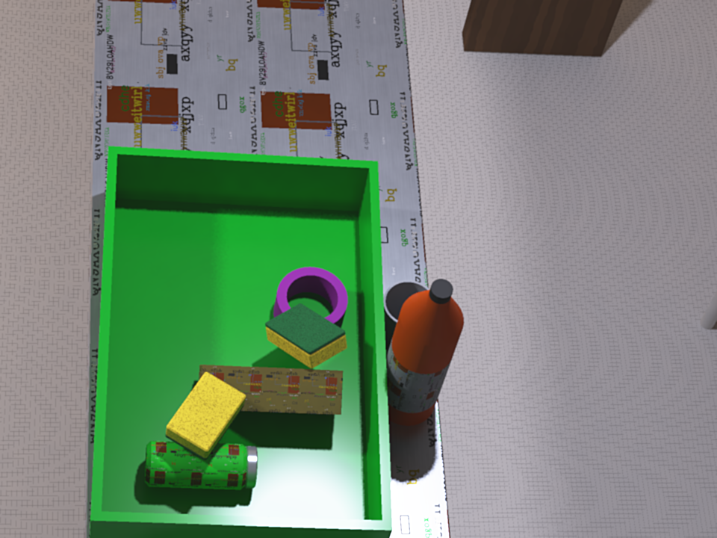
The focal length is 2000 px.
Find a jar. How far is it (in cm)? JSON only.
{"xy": [199, 471], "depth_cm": 273.8}
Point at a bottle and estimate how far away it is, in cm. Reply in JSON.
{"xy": [422, 353], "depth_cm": 270.9}
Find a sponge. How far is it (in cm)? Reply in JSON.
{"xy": [306, 335], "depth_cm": 281.2}
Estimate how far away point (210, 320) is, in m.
2.93
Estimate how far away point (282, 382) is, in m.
2.79
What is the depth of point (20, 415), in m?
3.65
